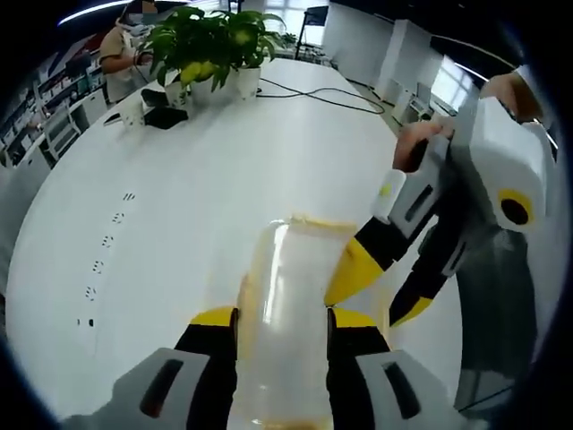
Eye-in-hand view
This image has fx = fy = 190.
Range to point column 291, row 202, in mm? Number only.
266
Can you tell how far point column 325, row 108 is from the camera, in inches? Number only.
19.3
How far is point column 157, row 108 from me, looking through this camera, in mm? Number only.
392
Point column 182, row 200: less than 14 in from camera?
yes
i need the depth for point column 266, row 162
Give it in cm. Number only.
30.8
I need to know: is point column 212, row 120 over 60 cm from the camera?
no
